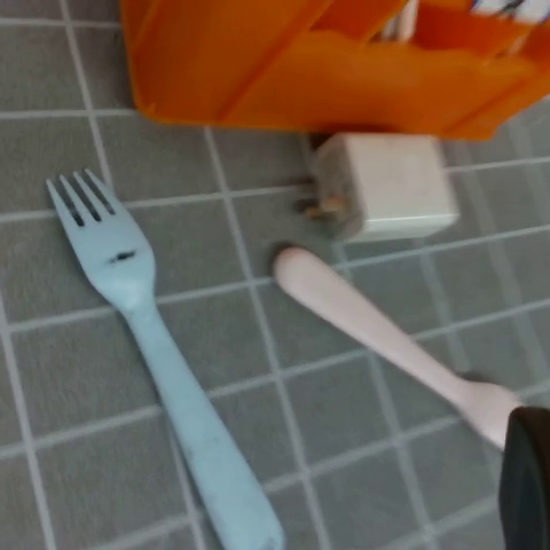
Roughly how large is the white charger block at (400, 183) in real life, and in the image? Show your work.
Actual size ≈ 6.4 cm
Edges: (319, 190), (448, 179)
Size in the image = sqrt((448 - 319)^2 + (190 - 179)^2) = 129 px
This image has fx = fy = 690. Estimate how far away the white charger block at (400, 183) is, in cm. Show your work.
Distance from the camera = focal length * actual size / size in the image = 690 * 6.4 / 129 = 34.2 cm
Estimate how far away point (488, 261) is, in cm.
37.1
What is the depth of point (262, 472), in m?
0.28
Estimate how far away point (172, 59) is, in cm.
27.0
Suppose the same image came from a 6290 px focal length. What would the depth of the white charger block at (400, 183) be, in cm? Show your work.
Distance from the camera = focal length * actual size / size in the image = 6290 * 6.4 / 129 = 312.1 cm
